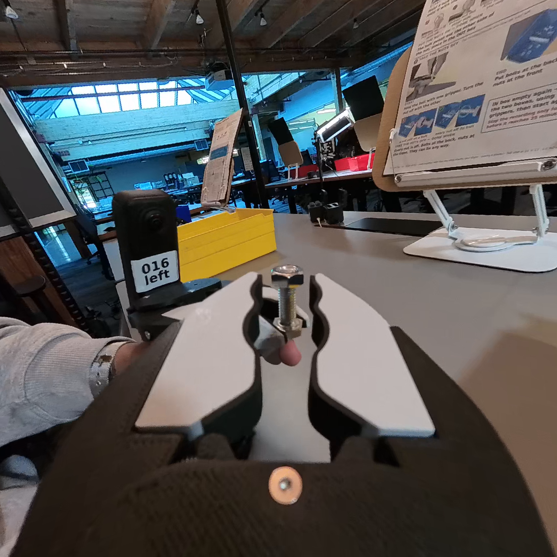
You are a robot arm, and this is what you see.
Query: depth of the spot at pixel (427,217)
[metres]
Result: 0.720 m.
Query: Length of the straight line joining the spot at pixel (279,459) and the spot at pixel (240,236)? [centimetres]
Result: 48.3 cm.
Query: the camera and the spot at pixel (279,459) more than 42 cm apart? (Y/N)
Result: N.
